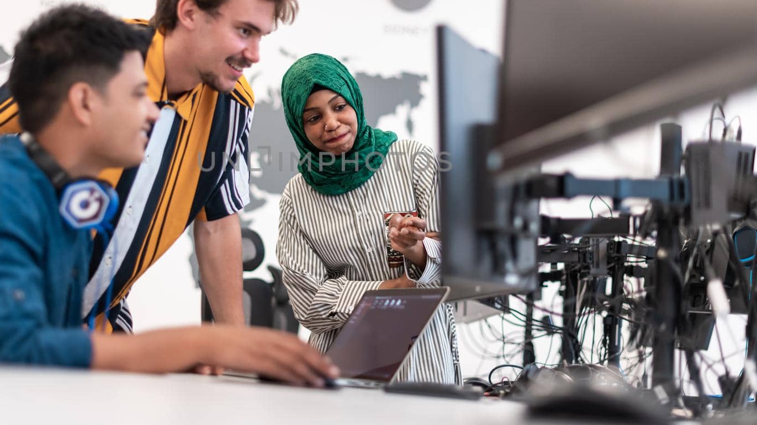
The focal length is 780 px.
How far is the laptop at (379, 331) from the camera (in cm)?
151.8
